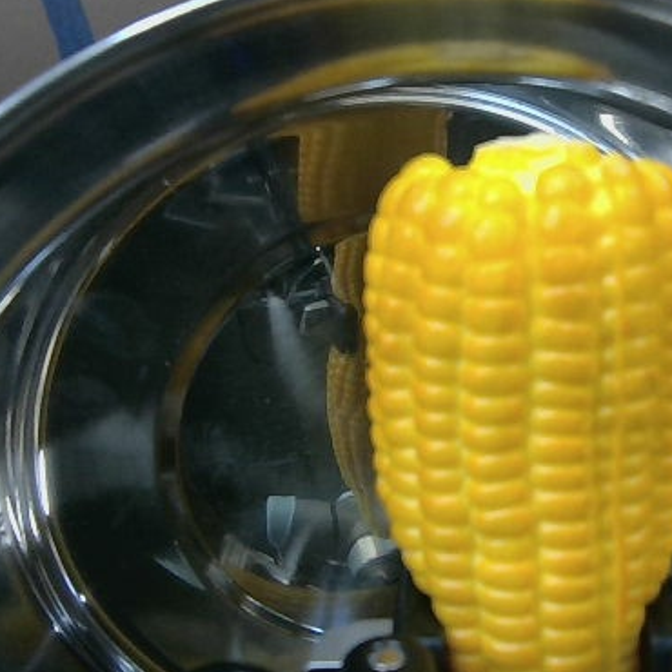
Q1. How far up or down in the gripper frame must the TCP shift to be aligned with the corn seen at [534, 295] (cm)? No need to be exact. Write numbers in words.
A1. six centimetres up

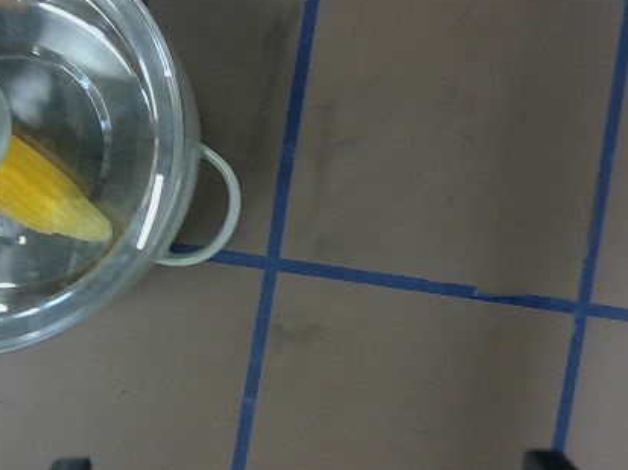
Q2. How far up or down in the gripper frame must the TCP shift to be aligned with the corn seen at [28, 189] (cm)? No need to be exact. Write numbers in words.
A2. five centimetres up

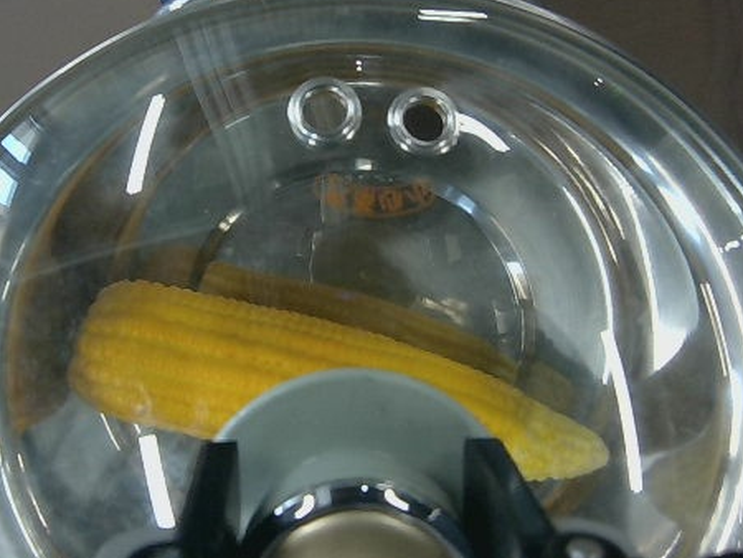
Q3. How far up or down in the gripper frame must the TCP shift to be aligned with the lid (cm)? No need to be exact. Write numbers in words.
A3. three centimetres up

